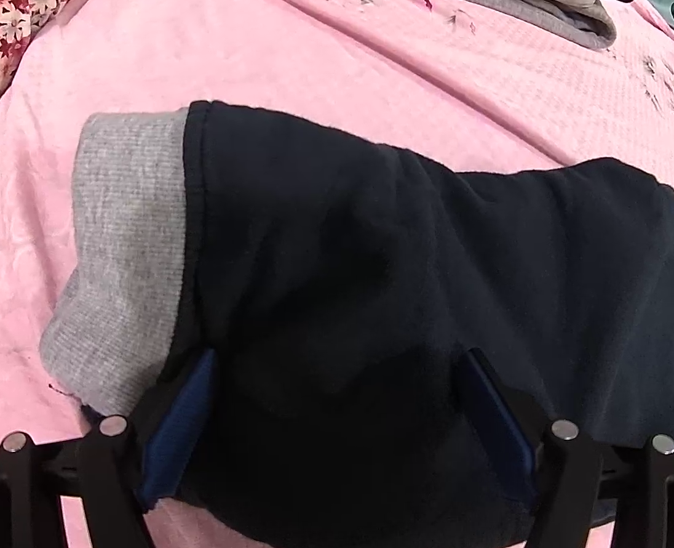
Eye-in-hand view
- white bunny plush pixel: White bunny plush not found
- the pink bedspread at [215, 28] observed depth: 193 mm
